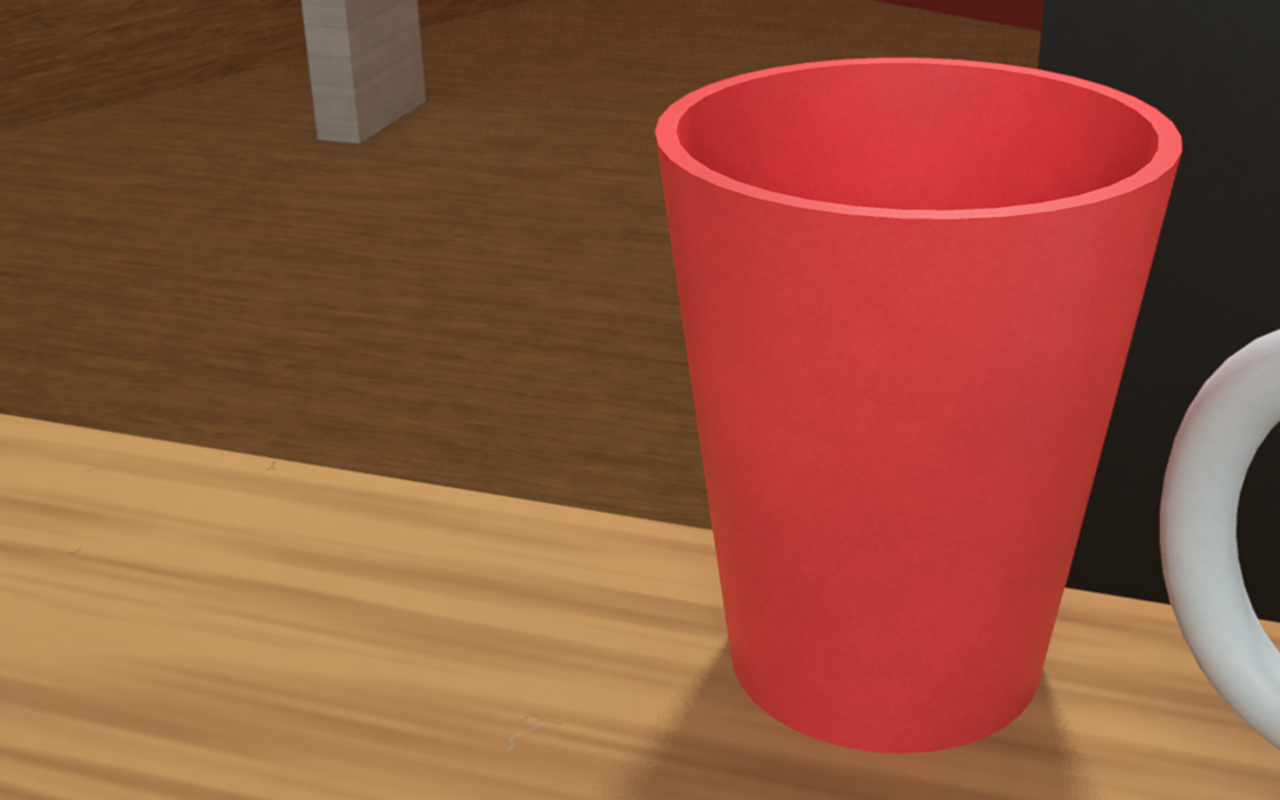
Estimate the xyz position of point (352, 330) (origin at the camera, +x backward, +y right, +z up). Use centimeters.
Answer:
(-242.4, -43.0, 10.4)

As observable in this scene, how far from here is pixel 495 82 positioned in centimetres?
358.8

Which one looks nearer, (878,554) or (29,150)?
(878,554)

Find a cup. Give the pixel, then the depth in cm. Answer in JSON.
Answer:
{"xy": [905, 370], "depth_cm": 21.2}

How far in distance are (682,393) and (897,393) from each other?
200.0 centimetres

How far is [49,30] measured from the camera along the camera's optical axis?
10.994 ft

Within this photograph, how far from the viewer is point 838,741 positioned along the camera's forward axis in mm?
252

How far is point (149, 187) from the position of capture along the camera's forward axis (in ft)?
9.902

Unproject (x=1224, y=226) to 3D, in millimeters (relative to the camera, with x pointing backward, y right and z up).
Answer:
(-1401, 505, 150)

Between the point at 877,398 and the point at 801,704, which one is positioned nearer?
the point at 877,398

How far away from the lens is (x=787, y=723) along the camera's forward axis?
257 millimetres

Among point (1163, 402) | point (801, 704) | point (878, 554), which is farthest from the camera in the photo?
point (1163, 402)

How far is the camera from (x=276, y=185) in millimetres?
3012

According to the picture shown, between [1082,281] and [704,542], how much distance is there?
4.52 inches

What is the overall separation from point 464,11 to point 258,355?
1997 millimetres

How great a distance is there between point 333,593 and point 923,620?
0.371 ft

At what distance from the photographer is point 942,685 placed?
24.3 centimetres

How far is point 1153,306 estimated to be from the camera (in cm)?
145.3
